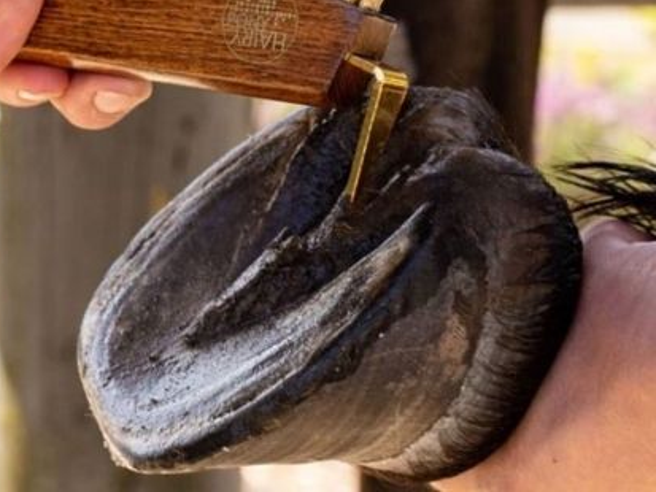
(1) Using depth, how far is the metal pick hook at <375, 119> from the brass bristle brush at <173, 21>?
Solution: 2.6 inches
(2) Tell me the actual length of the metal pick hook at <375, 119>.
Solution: 1.4 inches
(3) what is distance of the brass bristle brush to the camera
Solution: 32.5 inches
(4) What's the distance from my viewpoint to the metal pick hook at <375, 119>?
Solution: 31.0 inches
